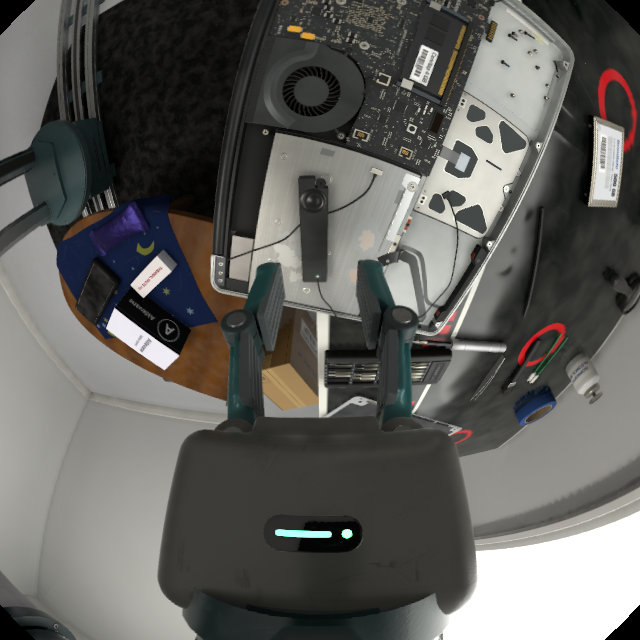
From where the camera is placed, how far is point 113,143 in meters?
0.628

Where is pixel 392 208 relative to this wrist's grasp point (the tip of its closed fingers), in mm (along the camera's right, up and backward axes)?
(52, 65, -31)

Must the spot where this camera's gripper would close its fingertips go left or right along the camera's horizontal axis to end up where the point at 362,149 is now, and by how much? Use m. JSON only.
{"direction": "right", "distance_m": 0.028}

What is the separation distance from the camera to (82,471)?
136.7 centimetres

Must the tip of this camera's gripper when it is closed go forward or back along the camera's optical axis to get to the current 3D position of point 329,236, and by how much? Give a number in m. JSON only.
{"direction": "forward", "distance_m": 0.048}

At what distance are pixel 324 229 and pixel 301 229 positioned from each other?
16 millimetres

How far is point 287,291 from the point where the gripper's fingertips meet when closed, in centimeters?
8.7

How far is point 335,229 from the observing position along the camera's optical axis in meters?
0.179

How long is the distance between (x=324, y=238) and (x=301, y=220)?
0.069 feet

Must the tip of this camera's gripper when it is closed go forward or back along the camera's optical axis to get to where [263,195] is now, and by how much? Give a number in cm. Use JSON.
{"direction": "forward", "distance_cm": 2.6}

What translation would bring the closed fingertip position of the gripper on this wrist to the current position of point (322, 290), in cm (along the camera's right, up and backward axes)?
(0.2, 1.1, -8.1)

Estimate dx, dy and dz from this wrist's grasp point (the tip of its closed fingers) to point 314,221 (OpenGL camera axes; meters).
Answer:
(-0.004, 0.052, -0.030)

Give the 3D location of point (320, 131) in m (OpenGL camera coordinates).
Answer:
(0.000, 0.118, -0.132)

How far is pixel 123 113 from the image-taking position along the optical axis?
554mm

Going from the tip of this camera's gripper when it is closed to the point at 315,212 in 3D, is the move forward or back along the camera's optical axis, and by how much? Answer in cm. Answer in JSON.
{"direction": "forward", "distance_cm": 2.5}

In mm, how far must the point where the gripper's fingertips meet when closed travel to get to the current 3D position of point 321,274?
64

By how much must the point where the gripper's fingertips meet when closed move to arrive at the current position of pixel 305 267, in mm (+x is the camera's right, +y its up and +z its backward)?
(-11, 25, -56)

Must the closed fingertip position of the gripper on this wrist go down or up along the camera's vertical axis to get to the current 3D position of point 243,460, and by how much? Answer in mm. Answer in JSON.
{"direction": "down", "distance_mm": 45}

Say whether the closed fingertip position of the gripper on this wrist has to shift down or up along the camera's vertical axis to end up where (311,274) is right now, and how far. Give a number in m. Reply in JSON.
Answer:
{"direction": "up", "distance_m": 0.021}

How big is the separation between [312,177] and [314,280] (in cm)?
8.0
